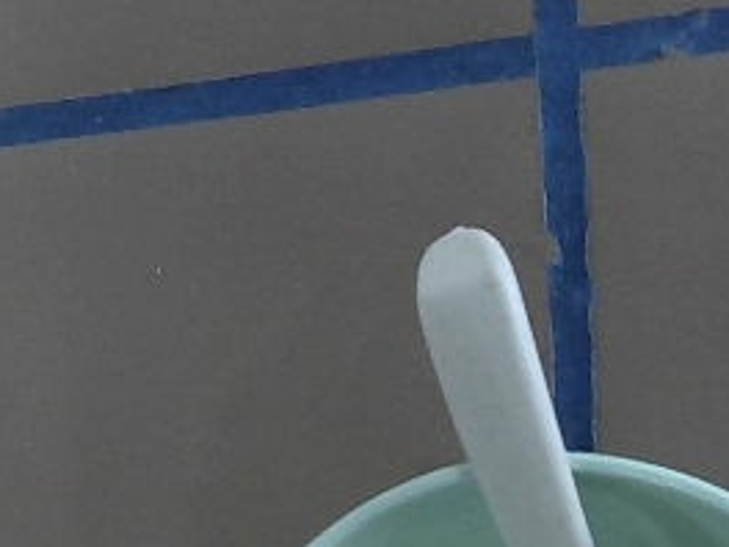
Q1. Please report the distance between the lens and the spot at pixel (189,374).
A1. The spot at pixel (189,374) sits about 30.5 centimetres away.

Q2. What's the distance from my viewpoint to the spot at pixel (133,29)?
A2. I'd say 32.6 centimetres.

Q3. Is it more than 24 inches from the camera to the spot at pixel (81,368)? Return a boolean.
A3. false

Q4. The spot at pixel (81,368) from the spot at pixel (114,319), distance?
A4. My estimate is 1.5 centimetres.

